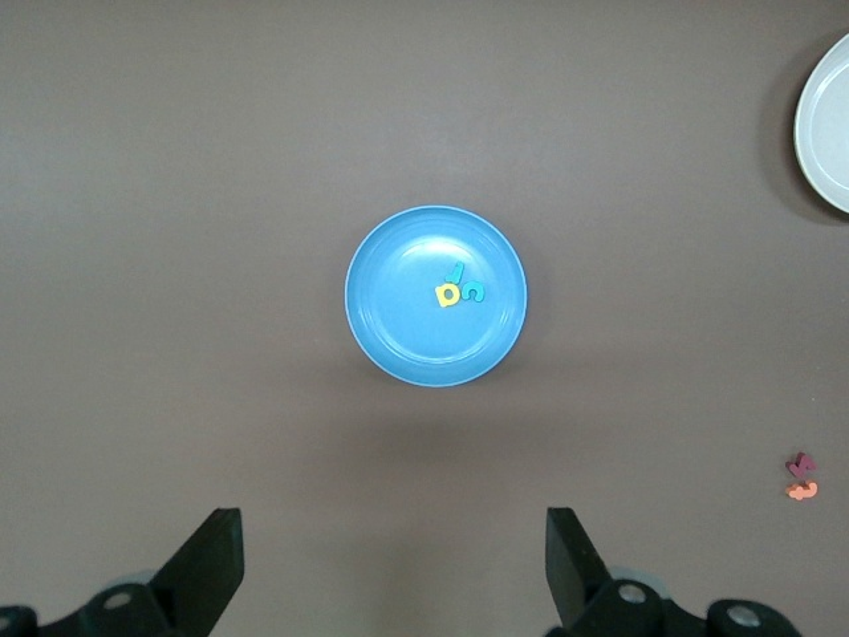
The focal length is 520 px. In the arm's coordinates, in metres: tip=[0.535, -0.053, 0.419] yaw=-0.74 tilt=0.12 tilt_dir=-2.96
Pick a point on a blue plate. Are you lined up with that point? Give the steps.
Blue plate: pixel (434, 285)
Going straight down, the gripper lands at: (446, 311)
Gap right in the image: about -0.014 m
Gap up in the image: about 0.028 m
Image right, in the arm's axes = (cos(yaw), sin(yaw)) = (cos(-0.74), sin(-0.74)) = (0.738, -0.674)
Image up, in the arm's axes = (-sin(yaw), cos(yaw)) = (0.674, 0.738)
Move = gap right * image right + gap up * image up = -0.014 * (0.738, -0.674) + 0.028 * (0.674, 0.738) = (0.009, 0.030) m
New position = tip + move = (0.535, -0.053) + (0.009, 0.030) = (0.544, -0.023) m
Length of the move = sqrt(0.009^2 + 0.030^2) = 0.031 m
Lined up (within 0.02 m)? 0.031 >= 0.02, so no
